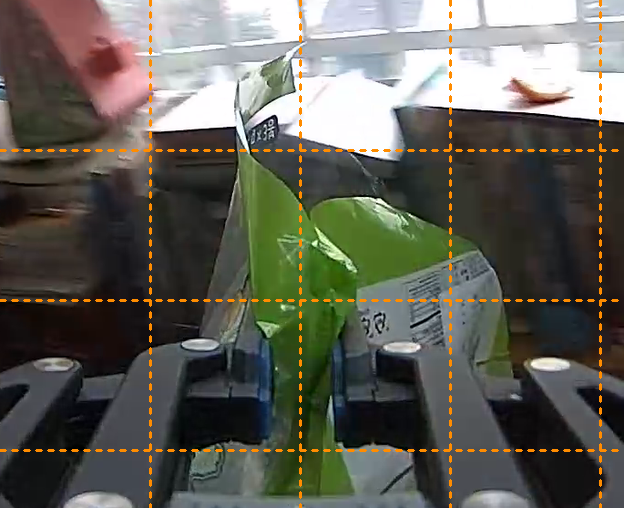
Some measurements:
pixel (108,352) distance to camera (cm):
81.7
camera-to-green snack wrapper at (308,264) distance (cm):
12.9
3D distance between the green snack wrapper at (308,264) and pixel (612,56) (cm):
73.2
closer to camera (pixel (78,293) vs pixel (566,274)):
pixel (566,274)
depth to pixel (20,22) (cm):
71.2
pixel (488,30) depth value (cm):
77.0
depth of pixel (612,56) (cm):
72.6
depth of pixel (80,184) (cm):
72.9
